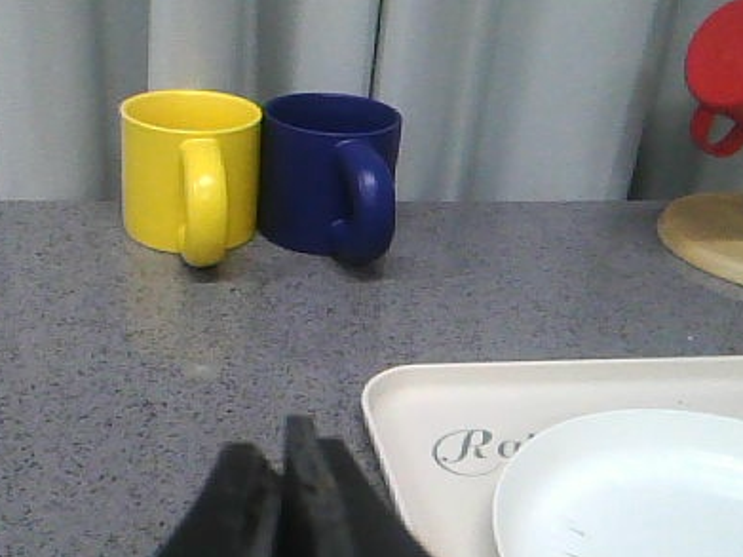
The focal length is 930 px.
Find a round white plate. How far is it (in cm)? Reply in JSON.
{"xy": [692, 556], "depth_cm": 35.9}
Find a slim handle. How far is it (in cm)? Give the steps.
Pixel: (360, 236)
Edges: (362, 143), (362, 263)
Size in the image = 263 - 143 = 120 px
True size ~ 7.1 cm
Distance = focal length * true size / size in the image = 930 * 7.1 / 120 = 55.0 cm
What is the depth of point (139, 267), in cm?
56.3
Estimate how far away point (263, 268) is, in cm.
56.8
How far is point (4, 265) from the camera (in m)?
0.558
